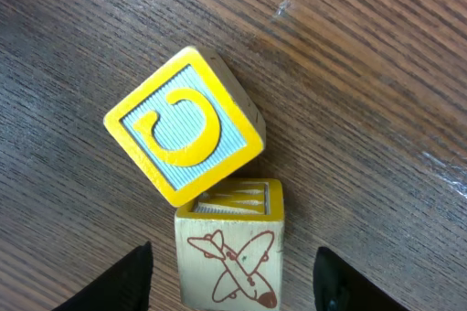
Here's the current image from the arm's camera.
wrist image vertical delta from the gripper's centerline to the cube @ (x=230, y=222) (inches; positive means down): -0.9
